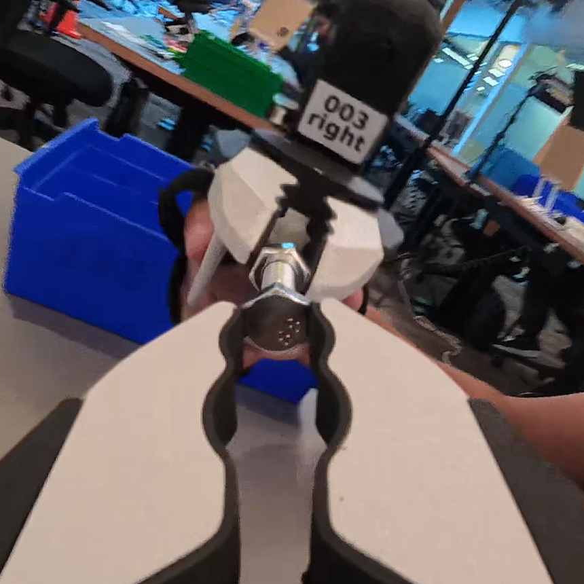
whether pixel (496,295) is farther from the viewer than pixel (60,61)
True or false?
true

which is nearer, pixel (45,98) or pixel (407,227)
pixel (45,98)

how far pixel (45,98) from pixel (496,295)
2.57 m

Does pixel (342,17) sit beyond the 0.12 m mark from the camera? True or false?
true

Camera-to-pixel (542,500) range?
0.07 m

